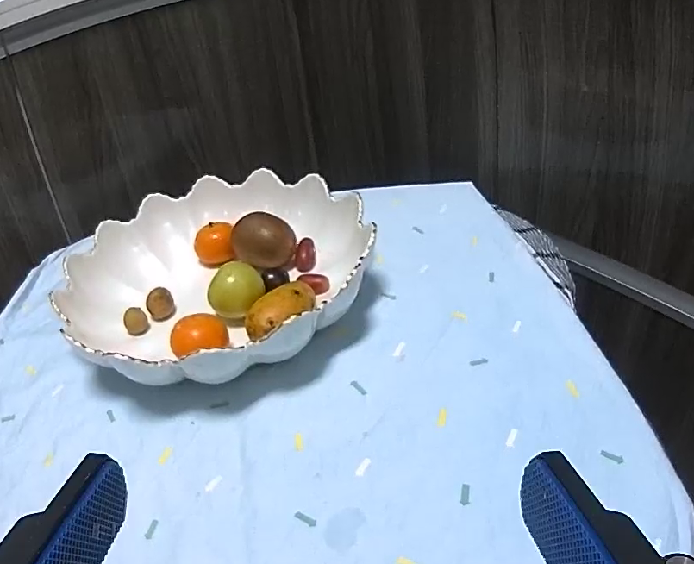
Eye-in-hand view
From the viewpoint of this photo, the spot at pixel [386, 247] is 20.9 inches away.
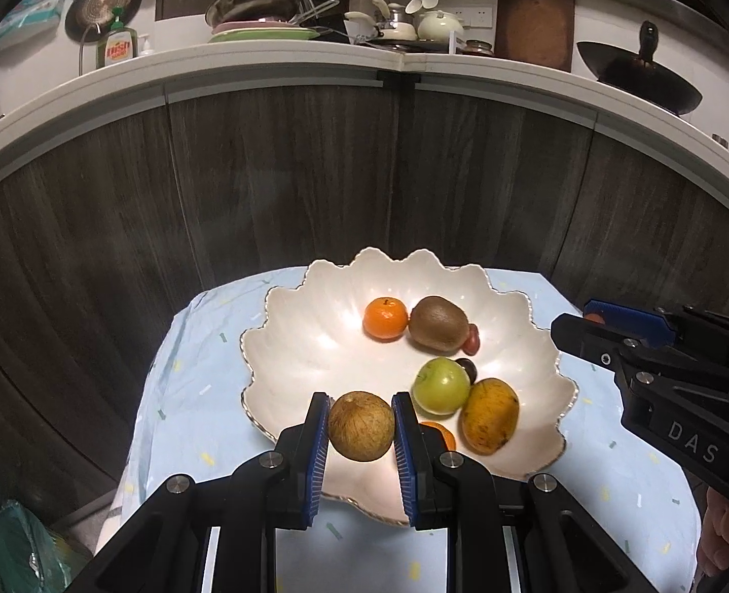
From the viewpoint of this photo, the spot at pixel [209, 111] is 13.1 inches away.
